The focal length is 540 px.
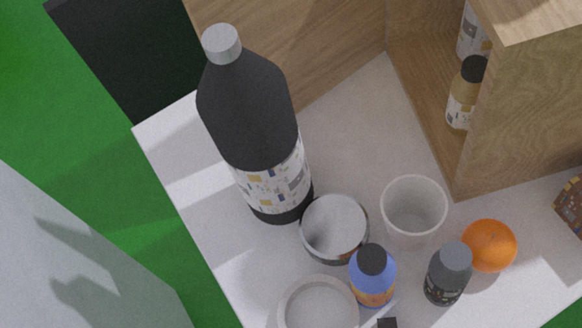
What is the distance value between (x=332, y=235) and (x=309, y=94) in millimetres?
210

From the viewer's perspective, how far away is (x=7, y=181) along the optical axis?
2.263ft

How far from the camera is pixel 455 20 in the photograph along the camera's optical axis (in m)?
0.76

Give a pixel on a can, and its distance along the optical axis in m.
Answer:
(334, 228), 0.637 m

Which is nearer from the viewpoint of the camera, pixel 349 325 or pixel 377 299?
pixel 377 299

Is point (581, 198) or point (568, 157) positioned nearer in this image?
point (581, 198)

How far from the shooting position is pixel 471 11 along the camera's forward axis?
2.151ft

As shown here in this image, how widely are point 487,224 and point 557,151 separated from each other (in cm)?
11.7

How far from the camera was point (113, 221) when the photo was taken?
1.44 m

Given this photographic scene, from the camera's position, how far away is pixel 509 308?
0.60m

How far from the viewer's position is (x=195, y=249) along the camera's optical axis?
53.74 inches

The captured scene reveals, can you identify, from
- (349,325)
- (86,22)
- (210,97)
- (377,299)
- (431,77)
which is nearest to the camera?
(210,97)

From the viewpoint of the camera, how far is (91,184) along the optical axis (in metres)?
1.50

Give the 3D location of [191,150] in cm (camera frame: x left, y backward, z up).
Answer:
(14.0, -75.7, 2.0)

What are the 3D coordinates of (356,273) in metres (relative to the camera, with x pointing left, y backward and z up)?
(-0.066, -0.546, -0.110)

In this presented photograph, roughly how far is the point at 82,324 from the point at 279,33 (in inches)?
16.27

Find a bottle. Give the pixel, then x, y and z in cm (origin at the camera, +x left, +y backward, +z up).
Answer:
(254, 127), at (3.3, -48.0, 3.3)

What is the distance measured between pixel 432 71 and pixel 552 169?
0.20m

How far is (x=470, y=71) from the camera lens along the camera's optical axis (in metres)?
0.59
